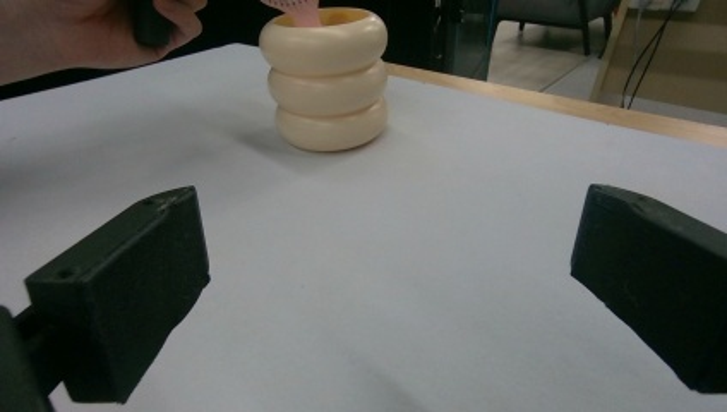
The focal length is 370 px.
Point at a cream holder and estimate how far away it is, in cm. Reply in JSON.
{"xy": [323, 78], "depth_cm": 28.3}
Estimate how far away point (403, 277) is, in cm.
20.2
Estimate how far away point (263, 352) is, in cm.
17.0
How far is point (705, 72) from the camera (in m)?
1.12
